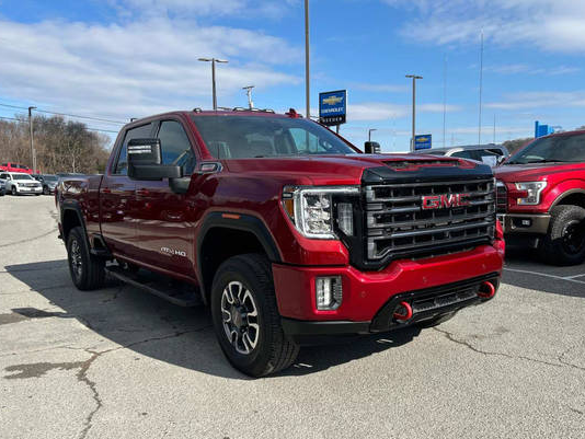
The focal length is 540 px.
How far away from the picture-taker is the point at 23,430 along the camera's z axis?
3.06 meters

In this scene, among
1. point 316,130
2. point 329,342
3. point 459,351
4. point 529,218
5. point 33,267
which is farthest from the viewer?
point 33,267

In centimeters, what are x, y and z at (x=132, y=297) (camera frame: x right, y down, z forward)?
(-192, 93, 645)

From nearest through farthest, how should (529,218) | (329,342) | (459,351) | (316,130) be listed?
(329,342), (459,351), (316,130), (529,218)

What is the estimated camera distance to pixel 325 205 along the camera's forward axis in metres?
3.26

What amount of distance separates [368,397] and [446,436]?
2.02 feet

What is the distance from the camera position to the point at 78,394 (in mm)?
3556

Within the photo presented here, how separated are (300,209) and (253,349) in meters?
1.08

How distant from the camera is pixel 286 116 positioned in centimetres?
530

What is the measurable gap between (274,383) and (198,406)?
57cm

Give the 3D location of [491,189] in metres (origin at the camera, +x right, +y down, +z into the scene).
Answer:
(1.51, -0.22, 4.10)

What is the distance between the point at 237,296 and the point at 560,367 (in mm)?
2354

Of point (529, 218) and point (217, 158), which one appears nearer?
point (217, 158)

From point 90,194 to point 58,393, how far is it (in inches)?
126

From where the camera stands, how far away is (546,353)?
4.13 metres

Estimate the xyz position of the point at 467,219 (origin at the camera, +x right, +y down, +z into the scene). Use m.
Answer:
(1.25, 0.00, 3.84)

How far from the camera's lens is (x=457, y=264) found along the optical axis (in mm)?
3637

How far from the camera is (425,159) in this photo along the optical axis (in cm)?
374

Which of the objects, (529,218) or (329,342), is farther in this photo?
(529,218)

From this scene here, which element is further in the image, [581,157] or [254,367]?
[581,157]

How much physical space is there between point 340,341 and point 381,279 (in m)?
0.48

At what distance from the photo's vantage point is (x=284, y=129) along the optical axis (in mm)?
4978

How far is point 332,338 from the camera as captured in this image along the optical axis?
333 centimetres
